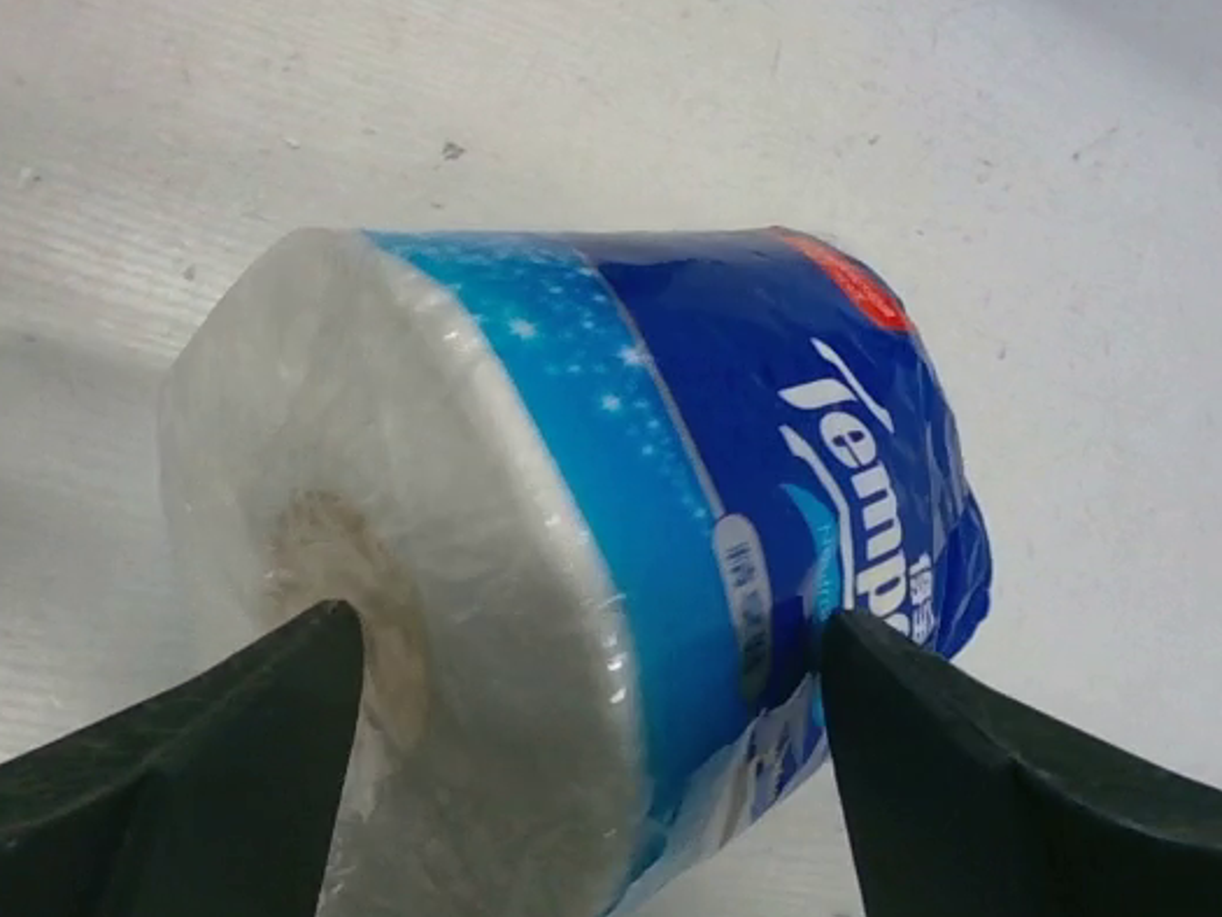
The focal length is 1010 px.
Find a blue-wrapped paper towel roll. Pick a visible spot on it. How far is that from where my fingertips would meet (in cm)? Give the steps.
Where the fingertips would meet: pixel (589, 625), depth ≈ 14.9 cm
Blue-wrapped paper towel roll: pixel (585, 445), depth ≈ 12.1 cm
Forward = object depth - fingertip depth = 12.1 - 14.9 = -2.8 cm
Right of the fingertips ≈ 0.0 cm
Down from the fingertips ≈ -2.5 cm
Distance = √(forward² + right² + down²) = √((-2.8)² + 0.0² + (-2.5)²) = 3.8 cm
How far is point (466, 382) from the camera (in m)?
0.12
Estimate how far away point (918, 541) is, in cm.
16.2
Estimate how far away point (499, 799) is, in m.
0.13
